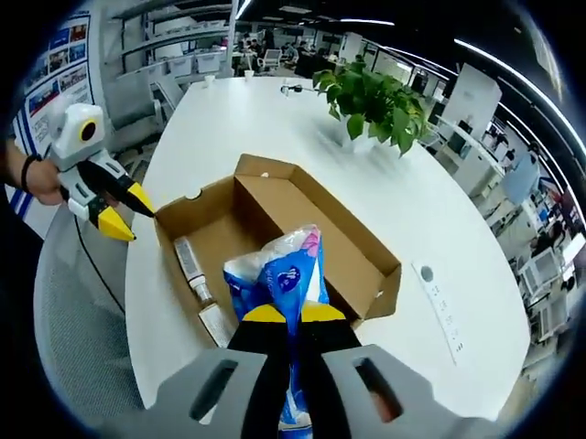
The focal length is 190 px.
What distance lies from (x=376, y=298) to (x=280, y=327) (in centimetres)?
21.5

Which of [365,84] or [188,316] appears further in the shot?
[365,84]

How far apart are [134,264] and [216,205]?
0.670 feet

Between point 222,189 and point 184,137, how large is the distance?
0.398 meters

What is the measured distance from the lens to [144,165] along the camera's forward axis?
1.334m

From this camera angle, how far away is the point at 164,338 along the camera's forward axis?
200mm

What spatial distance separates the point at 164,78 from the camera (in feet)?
2.221

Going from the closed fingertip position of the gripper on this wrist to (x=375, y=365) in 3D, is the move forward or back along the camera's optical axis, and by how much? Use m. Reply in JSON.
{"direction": "back", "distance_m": 0.081}

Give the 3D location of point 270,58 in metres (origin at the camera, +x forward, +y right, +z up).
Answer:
(3.763, -0.604, 4.108)

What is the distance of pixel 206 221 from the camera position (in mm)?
329

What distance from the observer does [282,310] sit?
0.302ft

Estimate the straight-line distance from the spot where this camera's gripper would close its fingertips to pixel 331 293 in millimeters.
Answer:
104

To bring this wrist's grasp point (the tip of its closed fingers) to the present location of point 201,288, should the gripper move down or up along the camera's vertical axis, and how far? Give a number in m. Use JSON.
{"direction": "down", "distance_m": 0.050}

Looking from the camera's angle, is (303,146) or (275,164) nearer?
(275,164)

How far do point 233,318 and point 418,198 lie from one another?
577 millimetres

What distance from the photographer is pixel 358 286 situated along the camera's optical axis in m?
0.241

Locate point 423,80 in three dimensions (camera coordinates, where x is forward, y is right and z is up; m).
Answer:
(3.380, 3.550, 3.719)

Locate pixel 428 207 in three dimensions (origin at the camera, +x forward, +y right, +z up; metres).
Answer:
(0.486, 0.413, 0.029)

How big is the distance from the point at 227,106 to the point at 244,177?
0.633 m

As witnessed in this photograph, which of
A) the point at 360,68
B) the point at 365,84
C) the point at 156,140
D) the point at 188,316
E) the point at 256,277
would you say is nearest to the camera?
the point at 256,277

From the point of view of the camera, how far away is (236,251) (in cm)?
31.7

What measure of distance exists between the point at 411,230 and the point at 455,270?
0.571 feet

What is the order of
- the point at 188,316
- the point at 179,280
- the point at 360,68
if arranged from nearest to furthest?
the point at 179,280
the point at 188,316
the point at 360,68

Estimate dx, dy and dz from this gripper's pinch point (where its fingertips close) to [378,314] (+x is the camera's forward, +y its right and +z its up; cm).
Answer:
(6.2, 8.8, -5.9)

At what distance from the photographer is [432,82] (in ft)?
10.495

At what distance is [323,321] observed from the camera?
0.268ft

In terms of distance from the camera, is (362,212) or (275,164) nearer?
(275,164)
